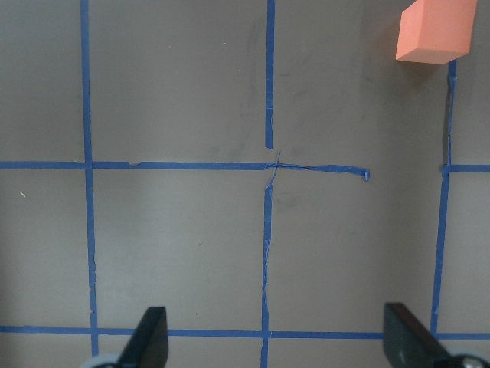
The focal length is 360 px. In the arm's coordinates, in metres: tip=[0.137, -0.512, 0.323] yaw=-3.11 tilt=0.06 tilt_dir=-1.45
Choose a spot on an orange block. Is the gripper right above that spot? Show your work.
Orange block: at (436, 27)
Where the gripper would land: (259, 216)
Error right in the image ~ 0.201 m
Error up in the image ~ 0.219 m
Image right, in the arm's axes = (cos(yaw), sin(yaw)) = (cos(-3.11), sin(-3.11)) = (-1.000, -0.032)
Image up, in the arm's axes = (-sin(yaw), cos(yaw)) = (0.032, -1.000)
Move = error right * image right + error up * image up = 0.201 * (-1.000, -0.032) + 0.219 * (0.032, -1.000) = (-0.194, -0.225) m
Target = tip + move = (0.137, -0.512) + (-0.194, -0.225) = (-0.057, -0.737) m
Length of the move = sqrt((-0.194)**2 + (-0.225)**2) = 0.297 m
Lined up (within 0.02 m)? 0.297 >= 0.02, so no
